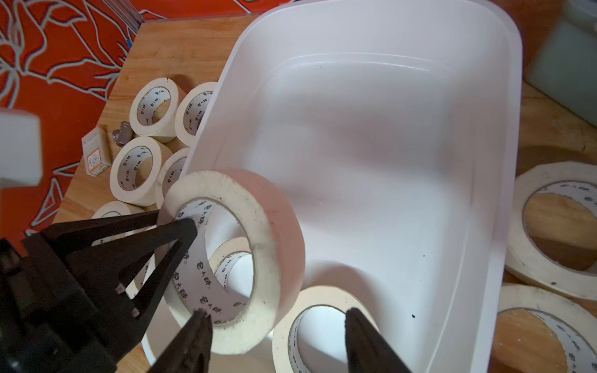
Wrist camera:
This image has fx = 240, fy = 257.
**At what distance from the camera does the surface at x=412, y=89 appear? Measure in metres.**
0.345 m

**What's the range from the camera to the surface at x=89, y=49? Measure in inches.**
20.4 in

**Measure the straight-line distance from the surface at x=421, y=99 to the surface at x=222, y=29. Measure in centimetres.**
41.3 cm

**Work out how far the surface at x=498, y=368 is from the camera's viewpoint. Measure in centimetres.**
25.5 cm

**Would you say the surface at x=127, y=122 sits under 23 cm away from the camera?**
nope

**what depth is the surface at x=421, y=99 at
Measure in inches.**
13.3 in

